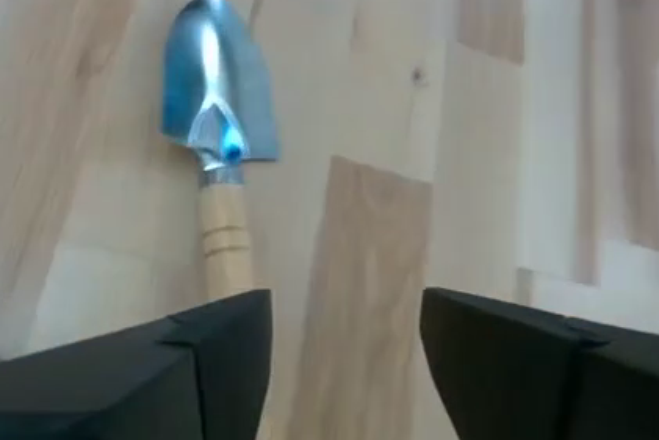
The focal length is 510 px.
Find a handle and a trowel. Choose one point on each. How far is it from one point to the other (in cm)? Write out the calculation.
Handle: pixel (223, 196), depth ≈ 17.2 cm
Trowel: pixel (218, 121), depth ≈ 18.0 cm
Gap in the image plane ≈ 2.7 cm
Depth gap = 18.0 − 17.2 = 0.8 cm
Total distance = √(gap in the image plane² + depth gap²) = √(2.7² + 0.8²) = 2.8 cm
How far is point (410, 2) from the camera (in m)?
0.234
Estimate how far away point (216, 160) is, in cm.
17.5
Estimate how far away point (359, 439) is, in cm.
17.8
